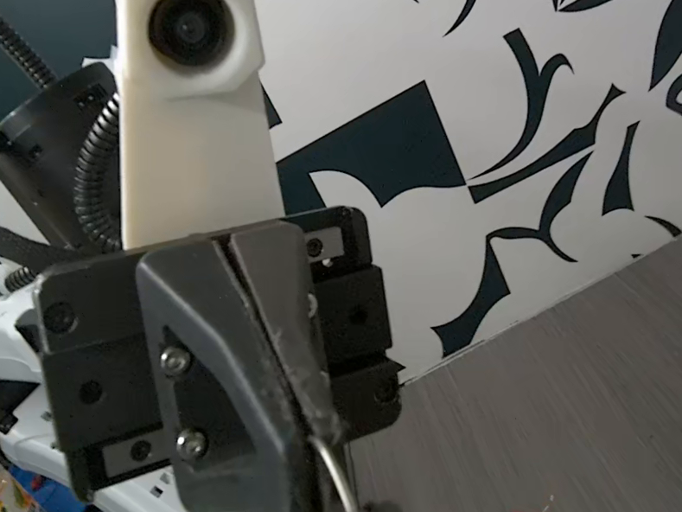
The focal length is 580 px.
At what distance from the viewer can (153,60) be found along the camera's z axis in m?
0.147

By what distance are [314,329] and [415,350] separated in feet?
2.203

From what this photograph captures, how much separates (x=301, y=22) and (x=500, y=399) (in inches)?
17.06

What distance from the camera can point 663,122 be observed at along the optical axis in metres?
0.695

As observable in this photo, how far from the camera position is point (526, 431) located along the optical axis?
23.12 inches

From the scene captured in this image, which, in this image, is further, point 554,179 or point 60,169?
point 554,179

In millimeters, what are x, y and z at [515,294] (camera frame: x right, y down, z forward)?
(233, 46, 776)

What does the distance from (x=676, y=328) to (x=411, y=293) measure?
0.304 meters

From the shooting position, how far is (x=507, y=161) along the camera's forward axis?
697mm

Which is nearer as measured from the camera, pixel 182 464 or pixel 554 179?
pixel 182 464

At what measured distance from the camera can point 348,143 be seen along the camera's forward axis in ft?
2.184

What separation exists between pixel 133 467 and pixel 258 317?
0.077m

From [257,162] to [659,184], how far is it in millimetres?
703

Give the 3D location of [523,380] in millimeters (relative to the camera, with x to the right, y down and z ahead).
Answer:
(198, 124, 637)

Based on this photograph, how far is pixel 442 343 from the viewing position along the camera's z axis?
79.5cm

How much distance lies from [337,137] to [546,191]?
0.274 metres

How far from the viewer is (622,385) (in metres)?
0.570

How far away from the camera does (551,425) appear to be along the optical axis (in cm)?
57.8

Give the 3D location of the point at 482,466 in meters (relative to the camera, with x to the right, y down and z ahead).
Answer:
(0.139, 0.189, 0.582)

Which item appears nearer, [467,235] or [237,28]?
[237,28]

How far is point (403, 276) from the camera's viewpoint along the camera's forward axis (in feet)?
2.451

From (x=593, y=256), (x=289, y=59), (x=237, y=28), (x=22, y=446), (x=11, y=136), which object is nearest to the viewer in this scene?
(x=237, y=28)

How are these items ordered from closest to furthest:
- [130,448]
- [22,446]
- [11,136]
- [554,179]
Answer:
1. [130,448]
2. [11,136]
3. [22,446]
4. [554,179]
